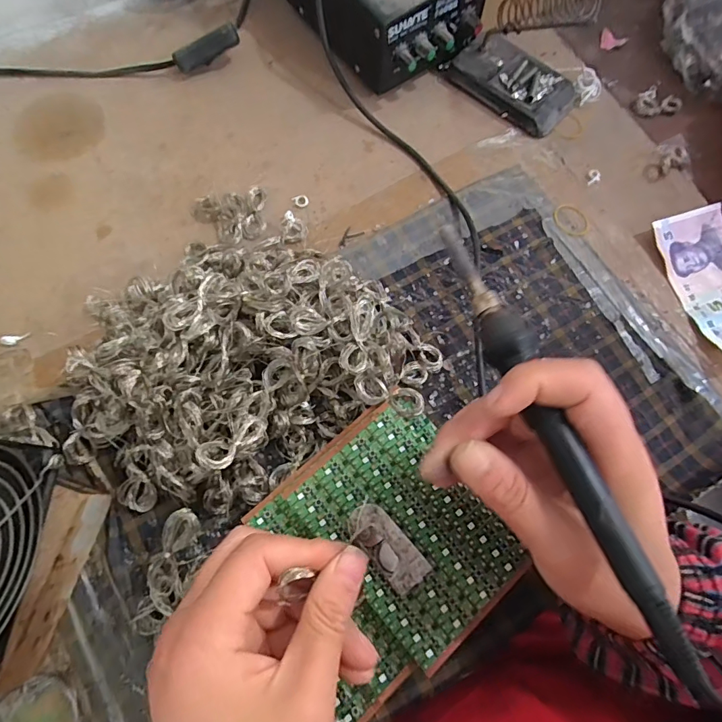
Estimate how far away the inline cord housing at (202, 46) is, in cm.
39.8
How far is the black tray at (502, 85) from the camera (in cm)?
40.5
